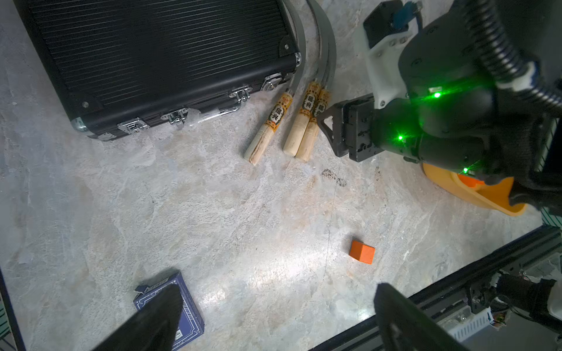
Estimate depth: the blue box at pixel (189,317).
It's 28.6 cm away.
distance from camera to pixel (104,148)?
About 27.4 cm.
How far would I have to move to get from the blue box at pixel (189,317) to pixel (406,48) in a straight line?
Roughly 38.6 cm in a straight line.
From this vantage point, how far off is pixel (448,220)?
Approximately 45.4 cm.
